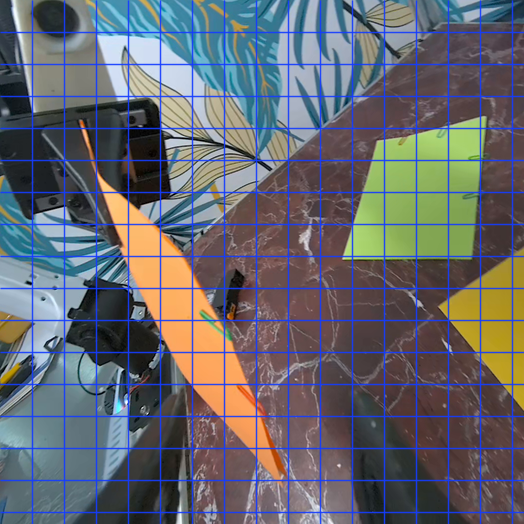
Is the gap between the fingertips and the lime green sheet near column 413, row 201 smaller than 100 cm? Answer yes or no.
Yes.
